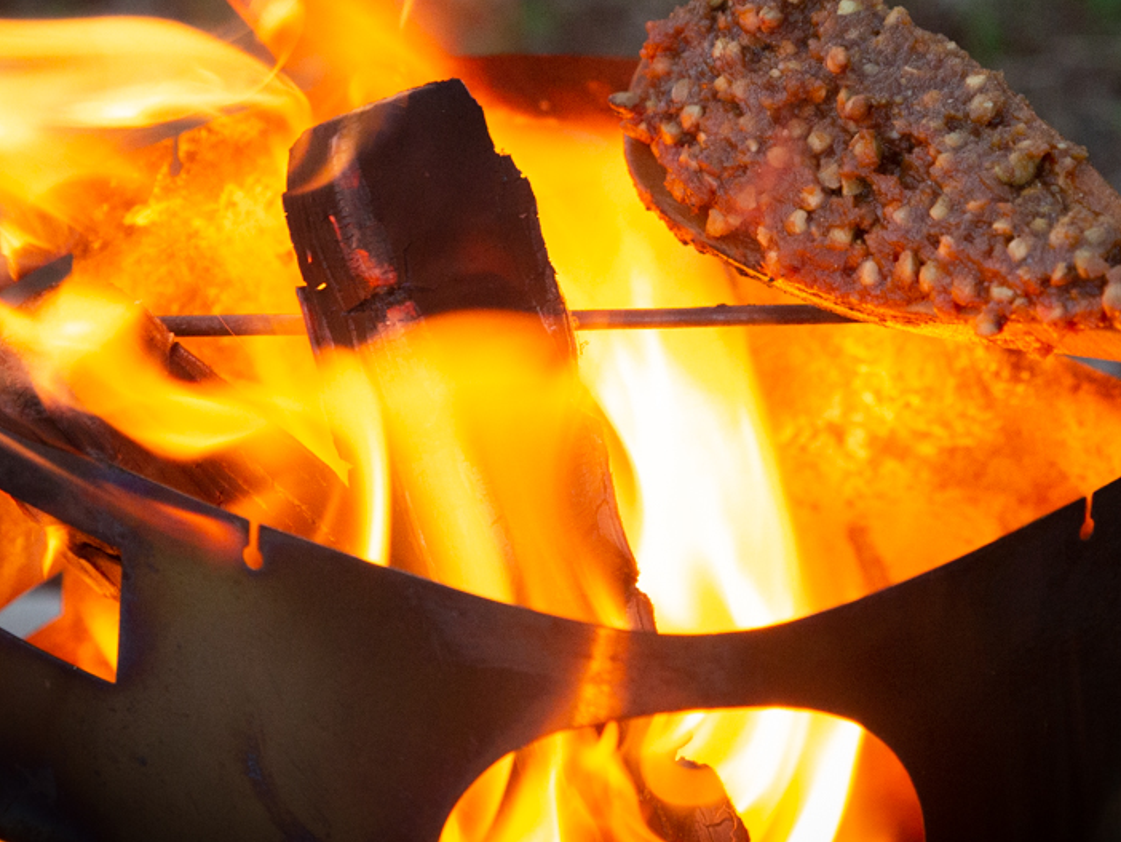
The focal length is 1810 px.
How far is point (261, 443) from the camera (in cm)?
27.3
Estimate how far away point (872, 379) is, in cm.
35.5
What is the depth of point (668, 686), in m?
0.228
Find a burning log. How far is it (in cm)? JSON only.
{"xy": [438, 258], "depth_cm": 27.2}
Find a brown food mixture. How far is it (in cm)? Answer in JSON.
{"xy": [885, 163], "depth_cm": 29.1}
